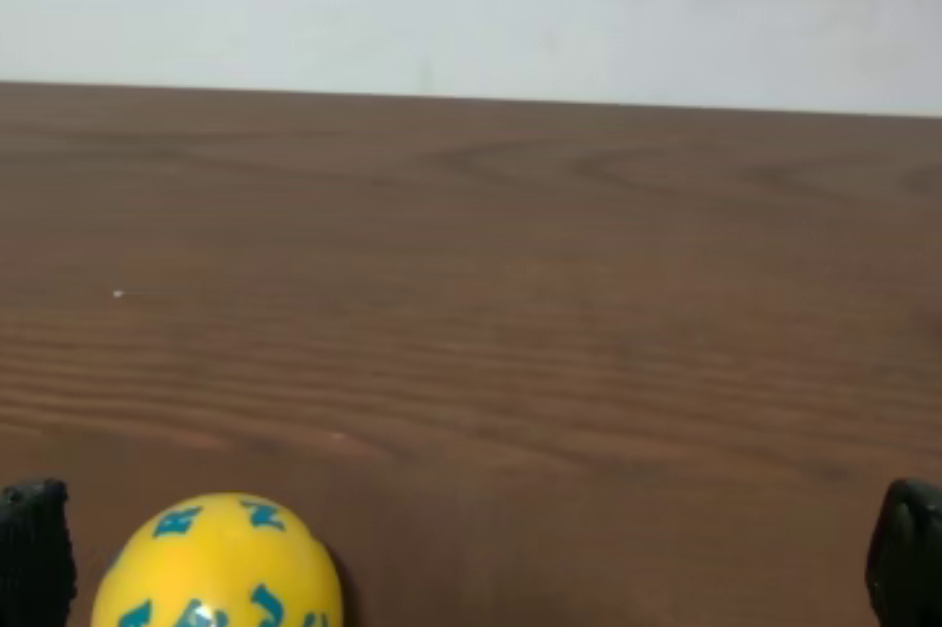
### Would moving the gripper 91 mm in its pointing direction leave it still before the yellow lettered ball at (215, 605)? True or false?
False.

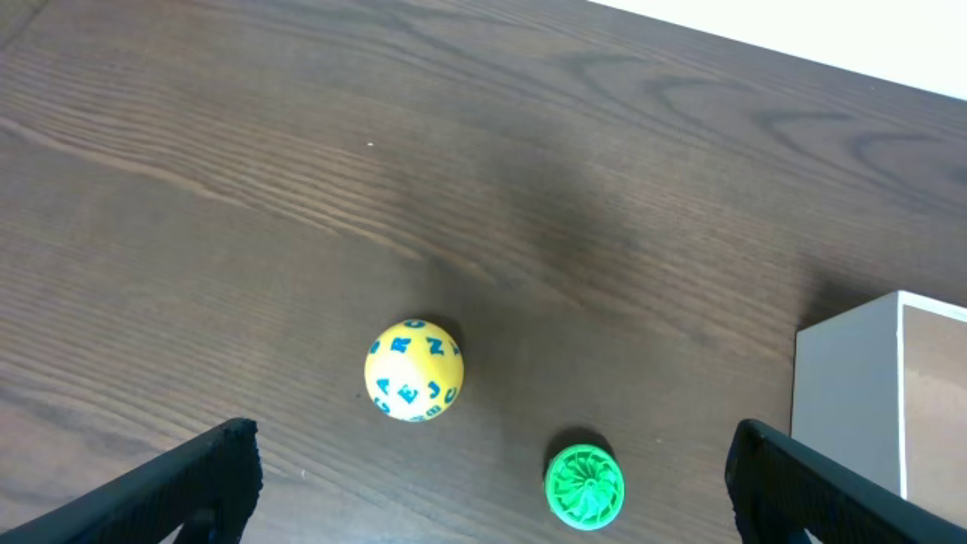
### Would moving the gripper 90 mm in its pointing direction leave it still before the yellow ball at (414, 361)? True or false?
True.

